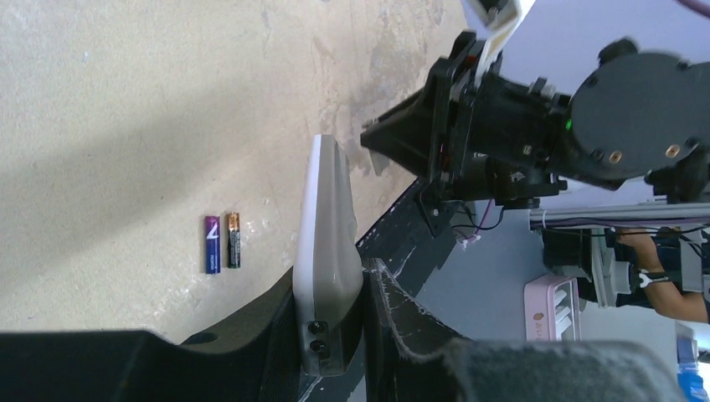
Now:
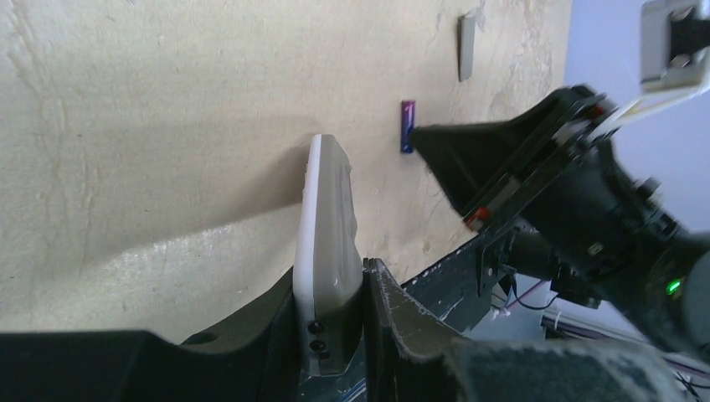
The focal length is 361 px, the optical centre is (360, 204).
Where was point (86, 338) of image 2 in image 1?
on the gripper
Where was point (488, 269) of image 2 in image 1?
[433, 210]
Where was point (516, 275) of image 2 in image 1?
[469, 202]
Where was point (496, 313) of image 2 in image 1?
[465, 243]
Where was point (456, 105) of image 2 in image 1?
[327, 84]
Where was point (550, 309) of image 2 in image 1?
[534, 212]
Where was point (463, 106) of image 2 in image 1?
[336, 81]
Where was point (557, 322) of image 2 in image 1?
[544, 221]
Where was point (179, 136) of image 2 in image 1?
[32, 249]
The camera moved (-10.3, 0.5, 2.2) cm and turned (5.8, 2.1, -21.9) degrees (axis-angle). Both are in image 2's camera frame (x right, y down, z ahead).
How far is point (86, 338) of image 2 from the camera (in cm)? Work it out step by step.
Match in image 1: it moves with the camera, so can't triangulate
Depth ≈ 3.4 cm
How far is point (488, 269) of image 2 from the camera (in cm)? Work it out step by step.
Match in image 1: (433, 210)
Lens distortion: small
Without the rotation = (433, 210) rotated by (-5.8, -2.1, 21.9) degrees = (406, 270)
Parallax in x = 406 - 488 = -82 px
Pixels from centre = 406 - 360 = 46 px
Depth = (focal length * move right - pixels from centre * move ahead) / parallax = (361 * (-10.3) - 46 * 2.2) / (-82) = (-3718.3 - 101.2) / (-82) = -3819.5 / (-82) = 46.6 cm
